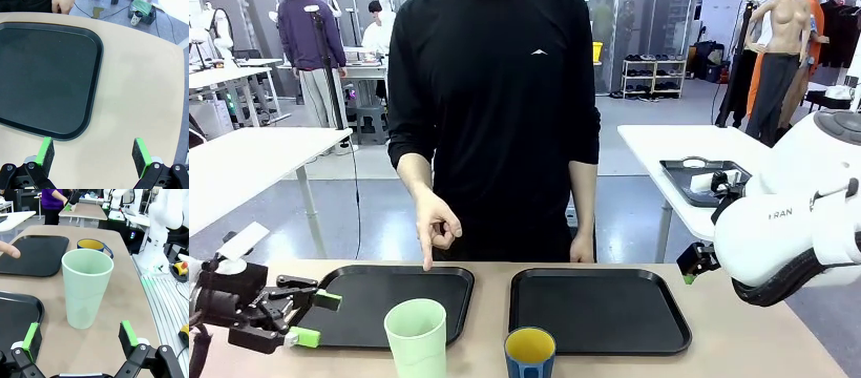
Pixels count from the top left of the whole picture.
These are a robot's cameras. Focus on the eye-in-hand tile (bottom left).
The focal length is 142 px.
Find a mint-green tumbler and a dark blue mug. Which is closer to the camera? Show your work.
Mint-green tumbler: at (86, 287), depth ≈ 21.8 cm
Dark blue mug: at (93, 245), depth ≈ 42.5 cm
Depths: 21.8 < 42.5
Answer: mint-green tumbler
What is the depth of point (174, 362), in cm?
7.0
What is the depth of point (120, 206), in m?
1.772
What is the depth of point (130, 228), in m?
2.529
